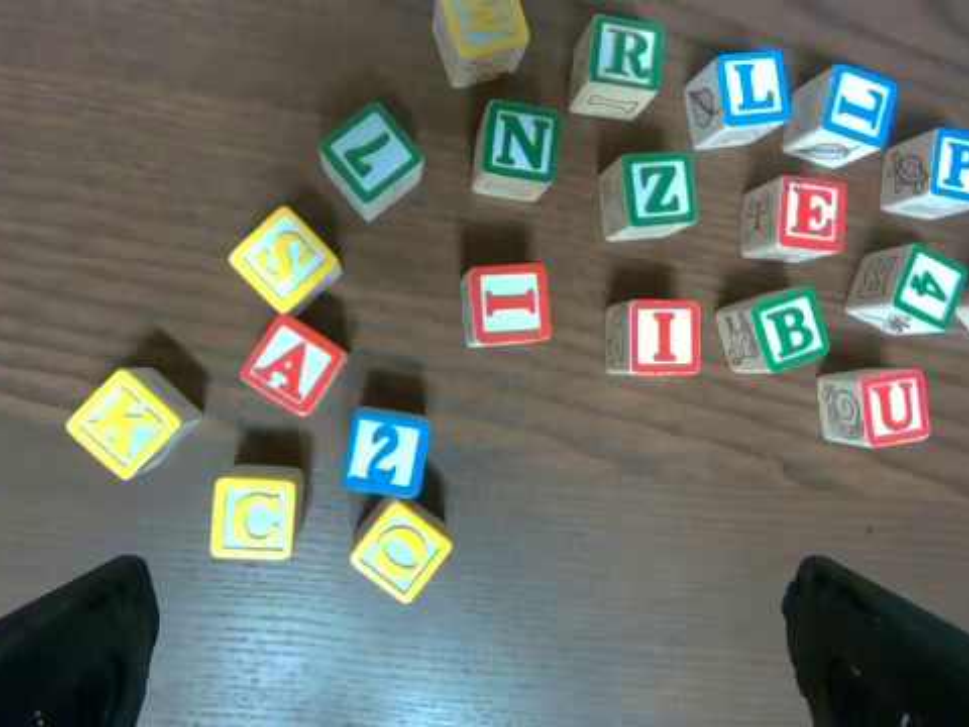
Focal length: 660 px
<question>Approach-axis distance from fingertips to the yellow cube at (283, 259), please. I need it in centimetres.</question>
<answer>Approximately 16.8 centimetres.</answer>
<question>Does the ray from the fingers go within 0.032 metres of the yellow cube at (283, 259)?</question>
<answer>No.</answer>
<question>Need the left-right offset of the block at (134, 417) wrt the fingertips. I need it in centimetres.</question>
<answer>12.1 centimetres to the left.</answer>
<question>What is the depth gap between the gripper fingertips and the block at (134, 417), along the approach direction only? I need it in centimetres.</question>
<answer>Approximately 13.5 centimetres.</answer>
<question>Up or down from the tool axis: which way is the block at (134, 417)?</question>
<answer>Down.</answer>
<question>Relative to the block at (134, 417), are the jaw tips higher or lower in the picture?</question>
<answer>Lower.</answer>
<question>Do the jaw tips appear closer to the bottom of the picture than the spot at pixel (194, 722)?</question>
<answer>No.</answer>
